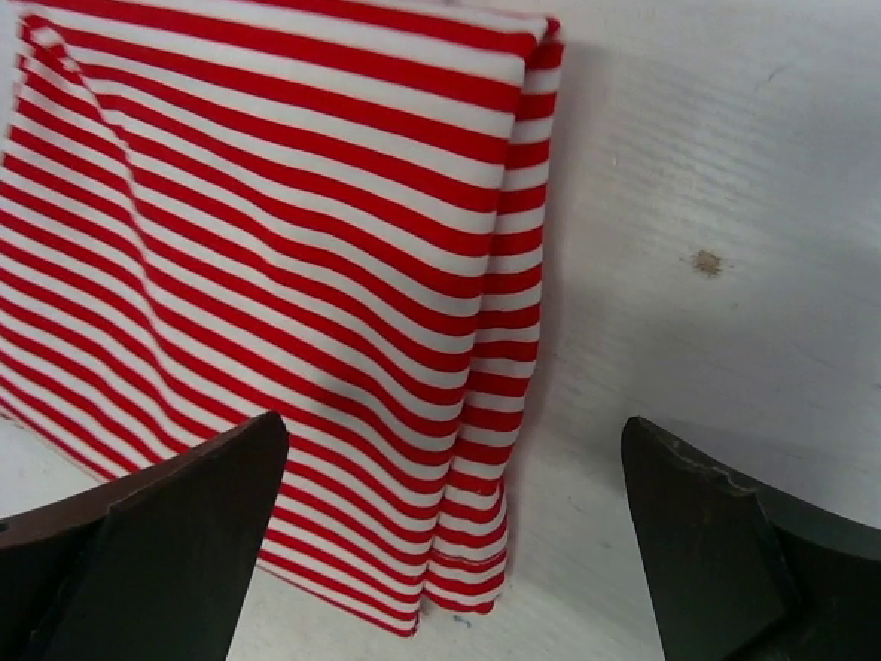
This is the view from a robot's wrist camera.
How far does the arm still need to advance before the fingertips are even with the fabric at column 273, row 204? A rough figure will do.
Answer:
2 in
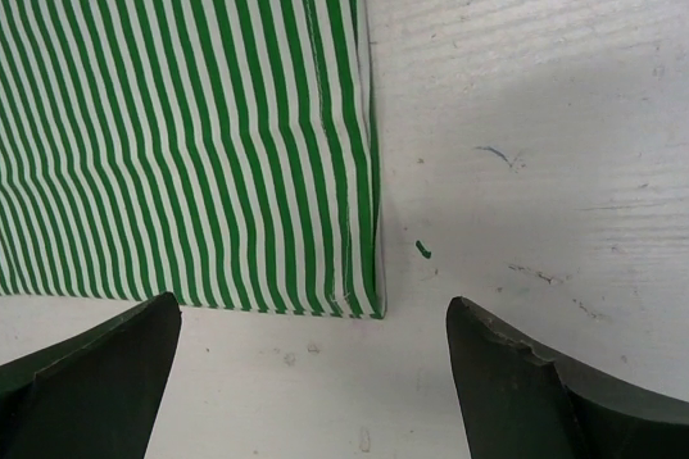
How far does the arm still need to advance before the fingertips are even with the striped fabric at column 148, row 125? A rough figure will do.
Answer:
4 in
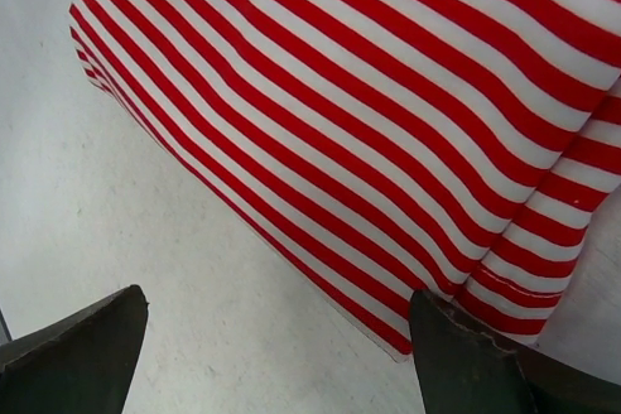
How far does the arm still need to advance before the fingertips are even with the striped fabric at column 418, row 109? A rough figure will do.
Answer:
1 in
